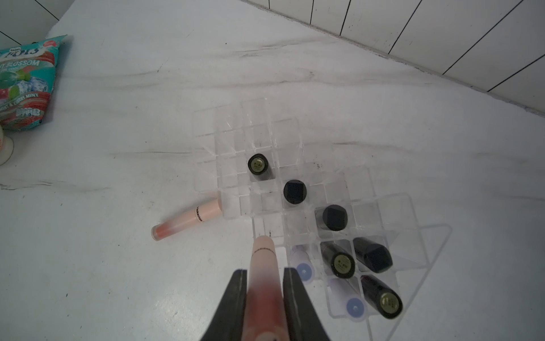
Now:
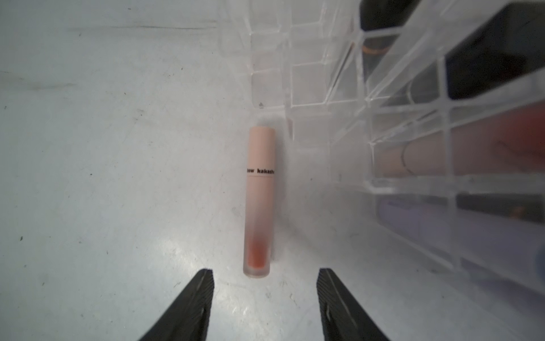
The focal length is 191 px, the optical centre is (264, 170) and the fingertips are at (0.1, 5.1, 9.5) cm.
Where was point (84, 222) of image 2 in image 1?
[113, 278]
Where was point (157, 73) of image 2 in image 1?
[162, 179]
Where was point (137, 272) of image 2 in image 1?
[148, 309]
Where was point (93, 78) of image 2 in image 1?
[122, 183]
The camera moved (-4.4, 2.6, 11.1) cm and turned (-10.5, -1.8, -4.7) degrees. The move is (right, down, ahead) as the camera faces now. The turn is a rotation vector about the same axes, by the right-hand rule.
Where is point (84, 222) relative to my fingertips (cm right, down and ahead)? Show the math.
Same point in image 1: (113, 278)
Lens distortion: small
Corrected for the turn = (113, 278) rotated by (10.5, 1.8, 4.7) degrees = (127, 223)
Disparity in x = 127 - 84 = 43 px
Pixels from centre = 127 - 264 = -137 px
Depth = (focal length * move right - pixels from centre * move ahead) / disparity = (191 * (-4.4) - (-137) * 11.1) / 43 = (-840.4 - (-1520.7)) / 43 = 680.3 / 43 = 15.8 cm
Right of the camera: about -14.9 cm
Down from the camera: about 4.0 cm
Offset = (right, down, depth) - fingertips = (-14.9, 4.0, 15.8) - (0.1, 5.1, 9.5) = (-15.0, -1.1, 6.3) cm
Between the fingers? no
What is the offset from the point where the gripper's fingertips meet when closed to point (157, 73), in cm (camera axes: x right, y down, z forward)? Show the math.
Same point in image 1: (162, 179)
Lens distortion: small, but non-square pixels can throw off triangulation
Estimated depth: about 15.8 cm
Right of the camera: about -8.8 cm
Down from the camera: about -7.5 cm
Offset = (right, down, depth) - fingertips = (-8.8, -7.5, 15.8) - (0.1, 5.1, 9.5) = (-8.9, -12.6, 6.3) cm
Between the fingers? no
